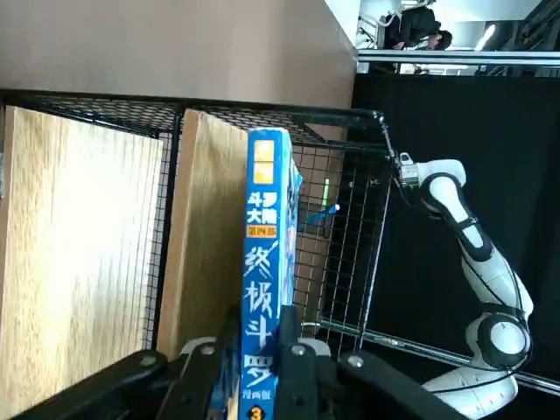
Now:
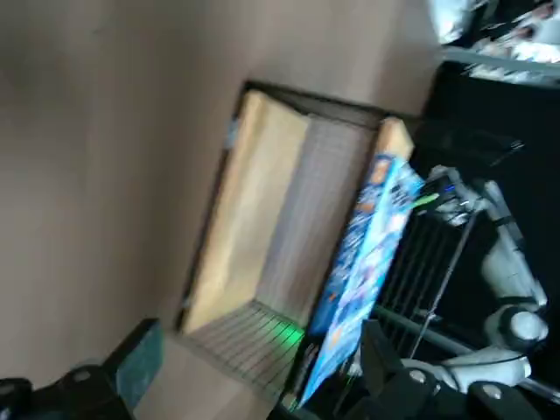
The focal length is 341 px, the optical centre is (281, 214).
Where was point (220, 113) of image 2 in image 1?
out of view
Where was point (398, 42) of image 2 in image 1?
[293, 40]
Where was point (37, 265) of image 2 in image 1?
out of view
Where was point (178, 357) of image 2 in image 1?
out of view
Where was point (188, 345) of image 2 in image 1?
out of view
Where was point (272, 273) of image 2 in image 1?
hidden
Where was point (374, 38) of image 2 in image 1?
[251, 35]
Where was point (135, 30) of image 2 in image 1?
out of view
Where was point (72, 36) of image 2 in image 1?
out of view
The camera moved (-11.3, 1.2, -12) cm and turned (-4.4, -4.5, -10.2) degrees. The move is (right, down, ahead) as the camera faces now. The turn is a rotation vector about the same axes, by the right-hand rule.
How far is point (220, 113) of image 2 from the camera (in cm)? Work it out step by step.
Same point in image 1: out of view, so can't triangulate
Estimated depth ≈ 32.1 cm
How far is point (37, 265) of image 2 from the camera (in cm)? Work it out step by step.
Same point in image 1: out of view, so can't triangulate
Estimated depth ≈ 22.6 cm
